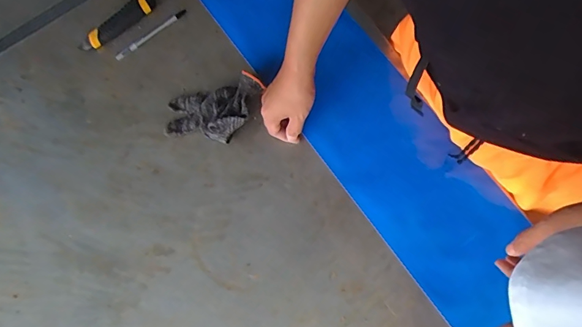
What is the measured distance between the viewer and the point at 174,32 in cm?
76.3

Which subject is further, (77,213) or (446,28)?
(77,213)

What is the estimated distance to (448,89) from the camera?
1.679 feet

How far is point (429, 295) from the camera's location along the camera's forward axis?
0.63 metres

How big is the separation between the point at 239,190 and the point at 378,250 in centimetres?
24.0

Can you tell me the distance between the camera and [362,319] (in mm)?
620

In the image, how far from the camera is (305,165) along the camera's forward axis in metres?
0.68

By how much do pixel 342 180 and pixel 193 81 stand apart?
1.014 ft

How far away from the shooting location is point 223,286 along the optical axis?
2.098 feet

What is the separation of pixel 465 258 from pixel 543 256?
365 mm

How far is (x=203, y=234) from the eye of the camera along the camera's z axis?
0.67 metres

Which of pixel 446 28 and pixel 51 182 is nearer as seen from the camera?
pixel 446 28

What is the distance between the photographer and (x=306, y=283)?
2.087 feet

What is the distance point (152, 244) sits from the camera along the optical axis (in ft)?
2.19

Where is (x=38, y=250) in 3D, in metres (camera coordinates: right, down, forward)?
(-0.391, 0.135, 0.660)

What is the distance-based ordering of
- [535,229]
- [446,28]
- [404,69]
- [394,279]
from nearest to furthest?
[446,28], [535,229], [394,279], [404,69]

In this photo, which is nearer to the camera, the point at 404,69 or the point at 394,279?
the point at 394,279

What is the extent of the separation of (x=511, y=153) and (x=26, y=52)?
0.82 metres

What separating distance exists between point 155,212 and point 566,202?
63.2cm

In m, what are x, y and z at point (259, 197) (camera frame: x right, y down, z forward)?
(-0.050, 0.055, 0.672)

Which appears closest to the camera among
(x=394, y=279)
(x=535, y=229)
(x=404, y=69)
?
(x=535, y=229)

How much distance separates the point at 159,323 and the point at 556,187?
609mm

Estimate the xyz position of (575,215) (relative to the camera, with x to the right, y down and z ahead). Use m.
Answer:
(0.305, 0.055, 0.434)
